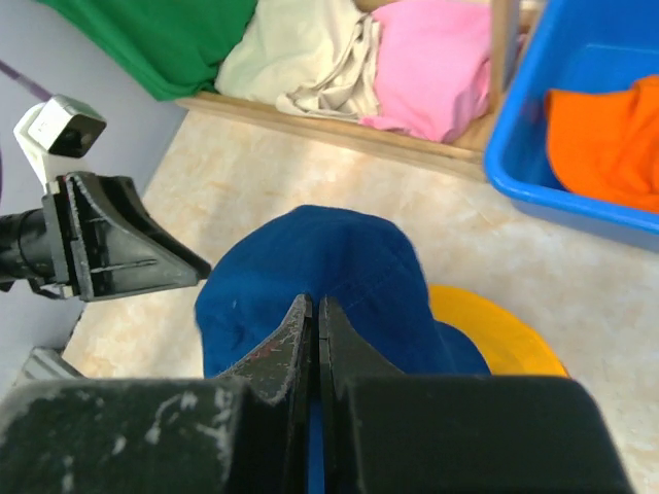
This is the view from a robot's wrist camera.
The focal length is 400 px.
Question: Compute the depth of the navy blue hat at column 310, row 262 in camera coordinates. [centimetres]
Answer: 16.4 centimetres

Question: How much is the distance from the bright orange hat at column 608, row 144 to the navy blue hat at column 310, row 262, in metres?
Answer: 0.447 metres

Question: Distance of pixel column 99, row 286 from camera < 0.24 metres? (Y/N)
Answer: N

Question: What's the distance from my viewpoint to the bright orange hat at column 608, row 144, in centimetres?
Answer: 44.9 centimetres

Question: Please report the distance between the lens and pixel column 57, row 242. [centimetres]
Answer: 29.7 centimetres

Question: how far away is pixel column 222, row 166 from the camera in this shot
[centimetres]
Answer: 67.4 centimetres

